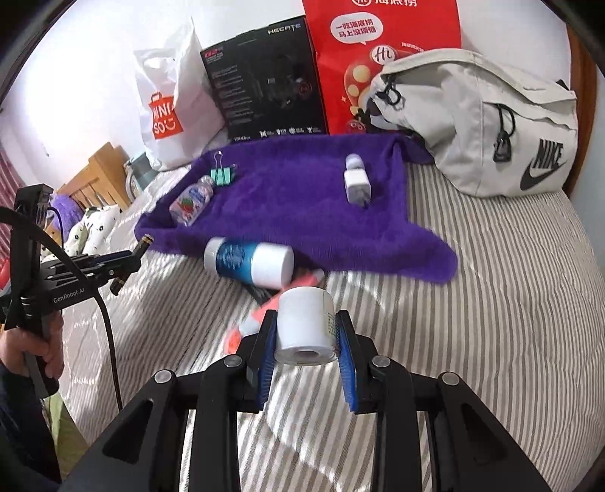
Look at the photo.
- dist the white bottle at [306, 327] to the spot at pixel [304, 360]? Measure in meters. Reply in plain English.
- Straight-line distance, the white bottle at [306, 327] to the spot at pixel [304, 360]: 0.023 metres.
- What's the camera depth reading for the spot at pixel [353, 231]? Measure in meters. Use a full sentence.
- In this image, the depth of the spot at pixel [353, 231] is roughly 0.228 metres.
- Which is the more faraway one, the grey Nike bag at [480, 121] or the white bottle at [306, 327]? Use a full sentence.
- In terms of distance to the camera, between the grey Nike bag at [480, 121] and the white bottle at [306, 327] the larger belongs to the grey Nike bag.
- What's the distance from my viewpoint to the spot at pixel [304, 360]? Measure in meters. Use a full sentence.
- The distance between the lens and the spot at pixel [304, 360] is 0.106 metres.
- Which of these two is further from the camera: the spot at pixel [293, 176], the spot at pixel [333, 132]? Use a full sentence.
- Between the spot at pixel [293, 176] and the spot at pixel [333, 132], the object deeper in the scene is the spot at pixel [333, 132].
- Tell me how far it is between the spot at pixel [333, 132] and the grey Nike bag at [480, 121]. Measure in meters. Use a full sentence.
- The 3D distance between the spot at pixel [333, 132] and the grey Nike bag at [480, 121] comes to 0.256 metres.
- In this image, which is closer: the spot at pixel [154, 167] or the spot at pixel [372, 262]? Use a full sentence.
- In the comparison between the spot at pixel [154, 167] and the spot at pixel [372, 262], the closer to the camera is the spot at pixel [372, 262].
